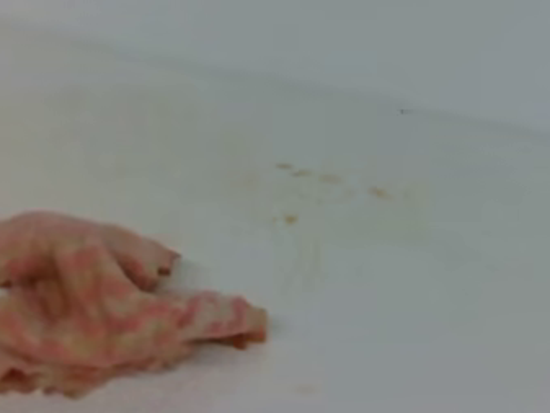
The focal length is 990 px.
please estimate depth for point (292, 67)
A rough figure will do. Write numbers in words.
six hundred forty-four millimetres

Order point (464, 43) and point (129, 384) by distance to the camera: which is closest?
point (129, 384)

point (464, 170) or point (309, 345) nearer to camera
point (309, 345)

In this picture, how far from the camera is point (22, 374)? A rough figure will do. Write numbers in words.
three hundred eighty-one millimetres

